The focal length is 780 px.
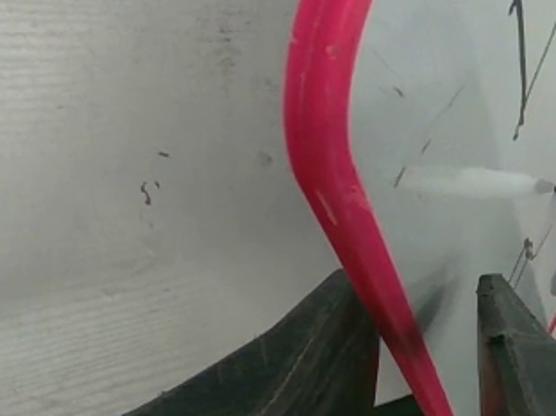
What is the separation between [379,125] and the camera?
0.318ft

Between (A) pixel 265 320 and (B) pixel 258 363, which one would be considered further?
(A) pixel 265 320

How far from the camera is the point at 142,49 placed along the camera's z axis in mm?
307

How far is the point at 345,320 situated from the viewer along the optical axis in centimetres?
11.6

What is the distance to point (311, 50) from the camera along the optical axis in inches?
3.20

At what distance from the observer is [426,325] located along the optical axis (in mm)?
136

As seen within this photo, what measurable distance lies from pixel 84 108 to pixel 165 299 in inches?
3.03

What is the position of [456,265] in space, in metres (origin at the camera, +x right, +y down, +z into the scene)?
(0.035, 0.011, 0.148)

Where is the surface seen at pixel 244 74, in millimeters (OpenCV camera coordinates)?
(-12, -54, 321)

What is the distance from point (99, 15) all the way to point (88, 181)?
2.39 inches

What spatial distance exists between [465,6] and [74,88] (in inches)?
8.60

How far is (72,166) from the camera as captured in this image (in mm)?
299

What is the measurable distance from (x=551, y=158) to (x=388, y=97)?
0.11 m

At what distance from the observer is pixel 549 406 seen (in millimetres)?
77

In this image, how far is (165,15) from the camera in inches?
12.16

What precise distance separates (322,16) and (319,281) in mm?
262

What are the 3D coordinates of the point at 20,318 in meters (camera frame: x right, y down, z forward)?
(-0.087, 0.039, 0.295)

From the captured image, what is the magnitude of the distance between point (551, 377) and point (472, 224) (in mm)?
67

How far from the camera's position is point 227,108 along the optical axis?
1.048 feet
